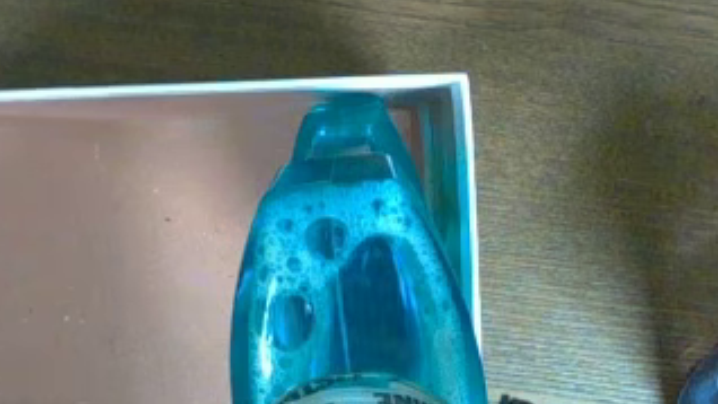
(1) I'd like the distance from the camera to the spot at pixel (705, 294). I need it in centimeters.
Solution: About 28.6 cm.
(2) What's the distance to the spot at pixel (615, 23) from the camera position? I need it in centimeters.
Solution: Looks like 27.9 cm.
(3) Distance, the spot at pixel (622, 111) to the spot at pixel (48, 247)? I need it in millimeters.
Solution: Roughly 220 mm.
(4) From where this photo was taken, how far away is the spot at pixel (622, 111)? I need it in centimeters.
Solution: That's 28.1 cm.
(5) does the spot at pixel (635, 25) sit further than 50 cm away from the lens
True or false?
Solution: false
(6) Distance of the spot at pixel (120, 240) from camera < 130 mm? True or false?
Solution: false
